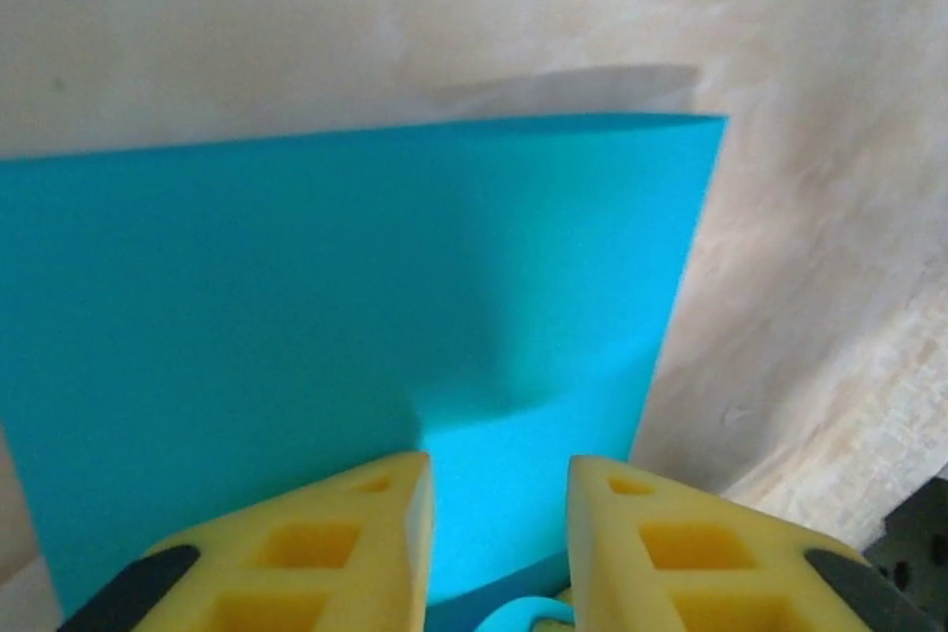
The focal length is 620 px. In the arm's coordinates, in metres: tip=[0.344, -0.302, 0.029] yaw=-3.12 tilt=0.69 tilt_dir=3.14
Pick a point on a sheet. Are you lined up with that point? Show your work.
Sheet: at (316, 348)
Going straight down, the gripper lands at: (462, 449)
Offset right in the image: about -0.021 m
Offset up in the image: about 0.028 m
Image right, in the arm's axes = (cos(yaw), sin(yaw)) = (cos(-3.12), sin(-3.12)) = (-1.000, -0.022)
Image up, in the arm's axes = (-sin(yaw), cos(yaw)) = (0.022, -1.000)
Move = offset right * image right + offset up * image up = -0.021 * (-1.000, -0.022) + 0.028 * (0.022, -1.000) = (0.022, -0.028) m
Target = tip + move = (0.344, -0.302) + (0.022, -0.028) = (0.366, -0.330) m
Length of the move = sqrt(0.022^2 + (-0.028)^2) = 0.036 m
Lined up (within 0.02 m)? 0.036 >= 0.02, so no
